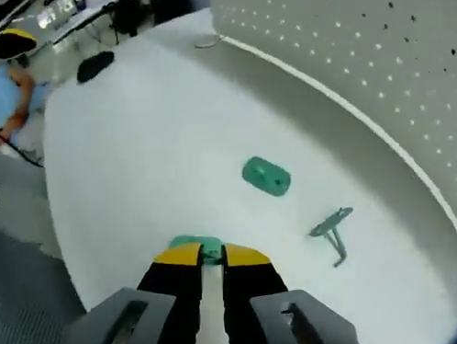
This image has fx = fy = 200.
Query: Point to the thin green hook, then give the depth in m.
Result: (333, 229), 0.128 m
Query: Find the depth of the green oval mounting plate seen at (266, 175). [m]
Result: 0.166 m.
